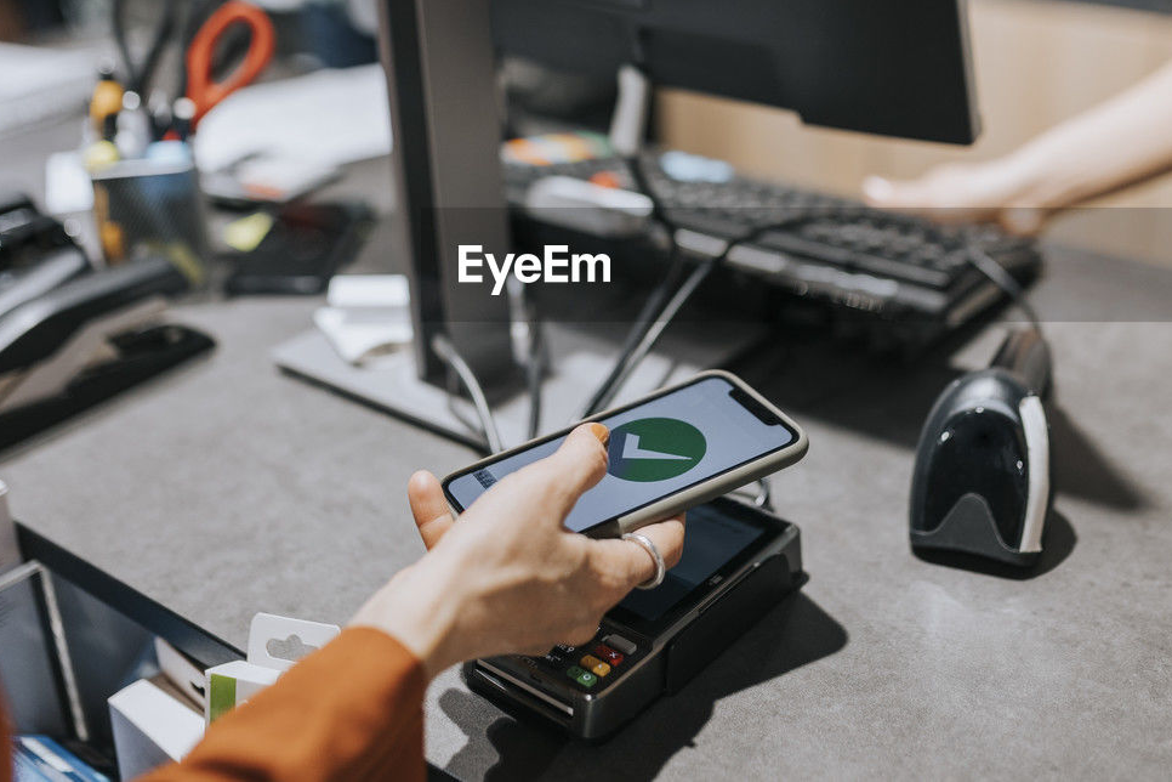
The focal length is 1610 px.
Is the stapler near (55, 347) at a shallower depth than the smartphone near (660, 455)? No.
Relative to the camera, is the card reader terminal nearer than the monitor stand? Yes.
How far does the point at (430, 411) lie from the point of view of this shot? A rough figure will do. 0.86 metres.
